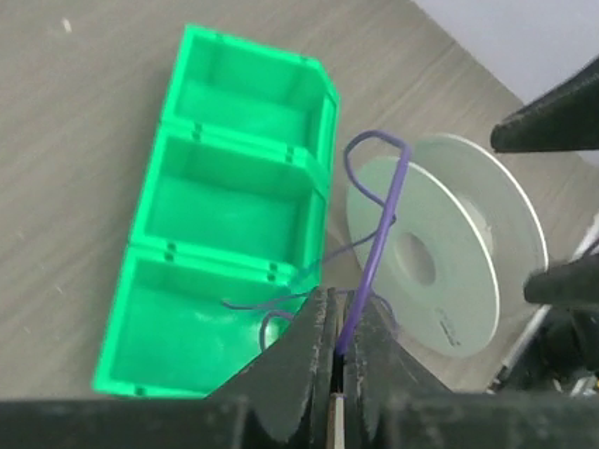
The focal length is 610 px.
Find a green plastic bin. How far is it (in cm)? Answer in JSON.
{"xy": [229, 223], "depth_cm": 62.5}
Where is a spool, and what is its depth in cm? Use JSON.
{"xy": [464, 251], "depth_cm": 49.6}
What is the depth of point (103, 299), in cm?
55.7
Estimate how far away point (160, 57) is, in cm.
67.5
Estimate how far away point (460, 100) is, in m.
0.802
